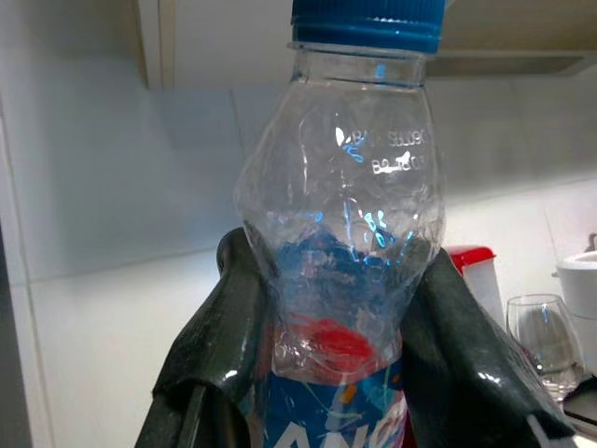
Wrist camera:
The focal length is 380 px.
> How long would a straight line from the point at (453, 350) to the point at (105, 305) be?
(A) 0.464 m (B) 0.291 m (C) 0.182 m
(A)
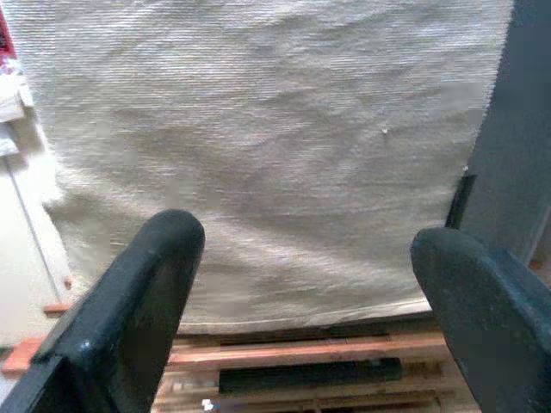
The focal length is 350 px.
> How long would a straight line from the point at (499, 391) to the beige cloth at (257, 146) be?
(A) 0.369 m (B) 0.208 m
(B)
